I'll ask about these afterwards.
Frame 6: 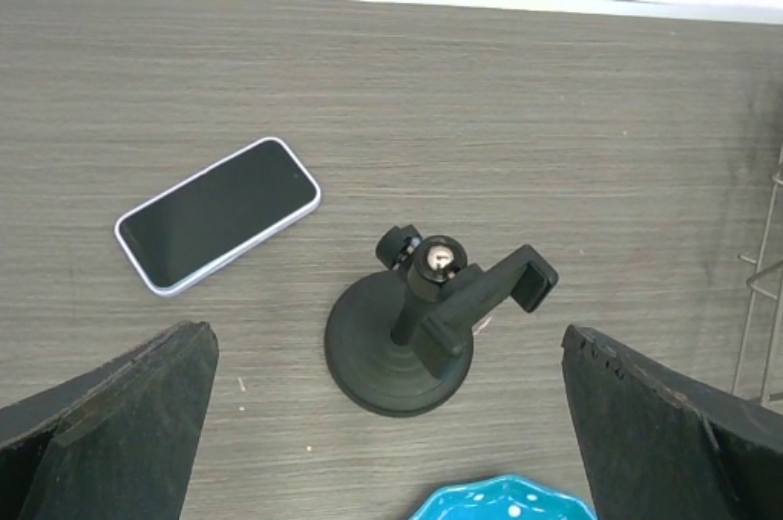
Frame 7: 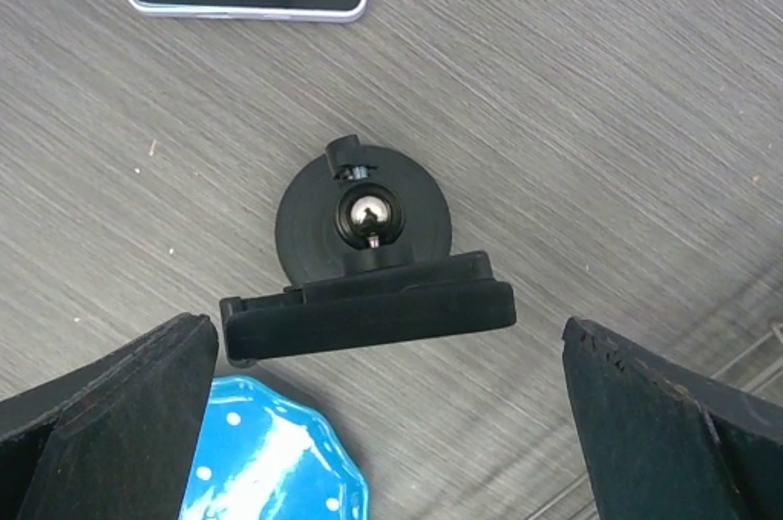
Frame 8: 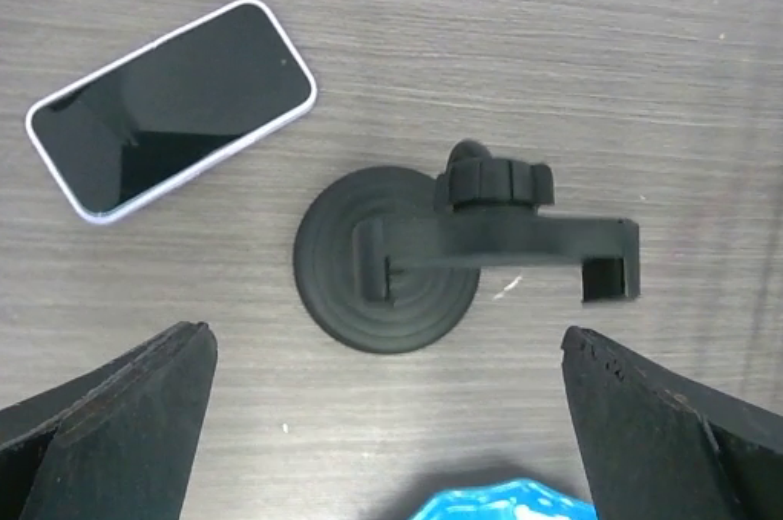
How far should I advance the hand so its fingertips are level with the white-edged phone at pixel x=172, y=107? 0.203m
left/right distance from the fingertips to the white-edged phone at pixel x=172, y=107 0.124m to the left
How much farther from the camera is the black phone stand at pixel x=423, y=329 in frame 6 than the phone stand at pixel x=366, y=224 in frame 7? 0.052m
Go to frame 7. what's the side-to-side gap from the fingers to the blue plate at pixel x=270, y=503 0.078m to the left
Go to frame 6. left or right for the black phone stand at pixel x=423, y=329 right
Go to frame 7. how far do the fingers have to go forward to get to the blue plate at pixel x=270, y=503 0.043m
